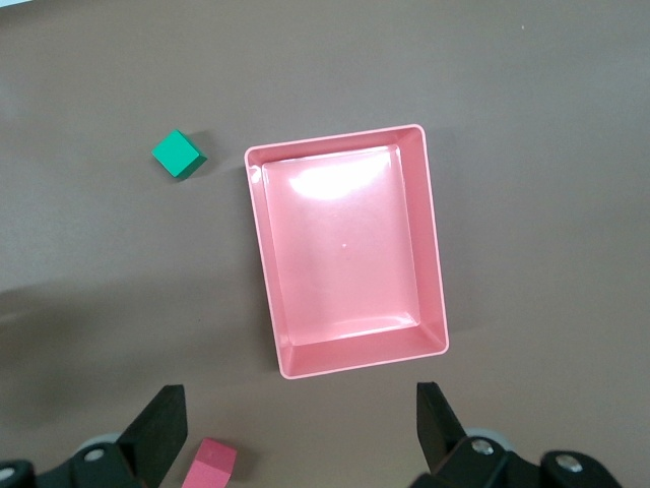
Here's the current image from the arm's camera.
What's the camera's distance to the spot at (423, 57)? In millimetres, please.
Seen from the camera, the spot at (423, 57) lies at a depth of 600mm.
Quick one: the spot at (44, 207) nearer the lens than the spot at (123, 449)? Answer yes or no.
no
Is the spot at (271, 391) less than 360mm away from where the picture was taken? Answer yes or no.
no
